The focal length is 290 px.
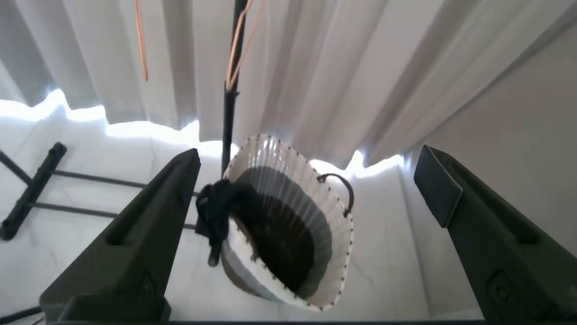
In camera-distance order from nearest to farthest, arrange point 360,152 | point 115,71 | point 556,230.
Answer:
point 556,230 < point 115,71 < point 360,152

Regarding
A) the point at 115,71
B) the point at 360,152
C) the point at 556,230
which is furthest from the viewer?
the point at 360,152

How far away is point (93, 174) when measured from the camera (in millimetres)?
1201

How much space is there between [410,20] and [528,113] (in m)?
0.57

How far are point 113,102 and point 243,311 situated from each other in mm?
984

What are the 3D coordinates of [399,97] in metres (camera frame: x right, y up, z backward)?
(0.449, 0.246, -1.131)

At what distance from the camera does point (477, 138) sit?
1170 millimetres

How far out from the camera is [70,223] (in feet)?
3.56

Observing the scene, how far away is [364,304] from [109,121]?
132.6 centimetres

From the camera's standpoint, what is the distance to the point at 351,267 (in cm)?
122.7

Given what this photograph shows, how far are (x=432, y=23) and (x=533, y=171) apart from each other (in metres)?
0.60

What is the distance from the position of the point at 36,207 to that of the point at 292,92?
1064 mm

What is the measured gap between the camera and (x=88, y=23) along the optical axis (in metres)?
0.94

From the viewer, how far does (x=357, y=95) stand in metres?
1.06

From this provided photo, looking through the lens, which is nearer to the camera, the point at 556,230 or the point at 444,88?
the point at 556,230

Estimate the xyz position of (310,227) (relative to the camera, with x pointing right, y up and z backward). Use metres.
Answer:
(0.096, -0.245, -1.084)

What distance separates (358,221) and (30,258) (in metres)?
1.28

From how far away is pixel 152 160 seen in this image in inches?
50.81

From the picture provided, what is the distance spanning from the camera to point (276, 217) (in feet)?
3.86

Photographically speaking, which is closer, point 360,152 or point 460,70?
point 460,70

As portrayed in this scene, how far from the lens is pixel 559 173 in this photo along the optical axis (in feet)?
2.90

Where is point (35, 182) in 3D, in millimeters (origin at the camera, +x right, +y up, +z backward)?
(-955, -84, -1101)

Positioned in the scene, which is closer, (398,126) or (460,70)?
(460,70)
